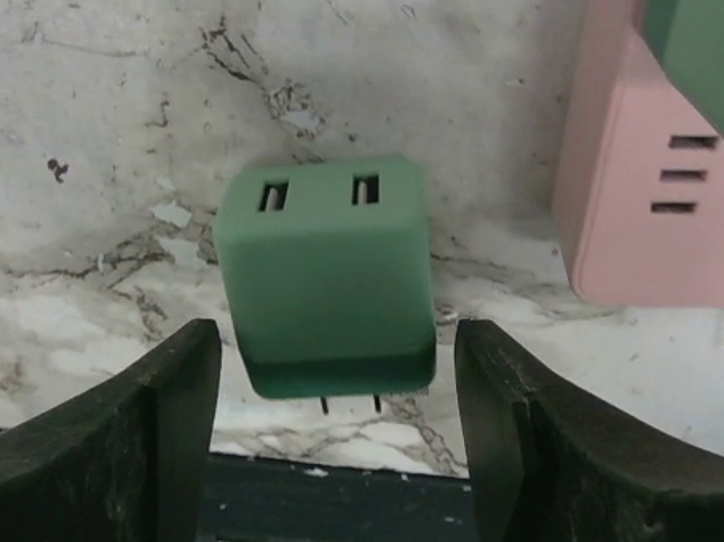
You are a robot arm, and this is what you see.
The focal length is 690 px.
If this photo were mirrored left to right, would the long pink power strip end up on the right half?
no
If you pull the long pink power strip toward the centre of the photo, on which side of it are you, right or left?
left
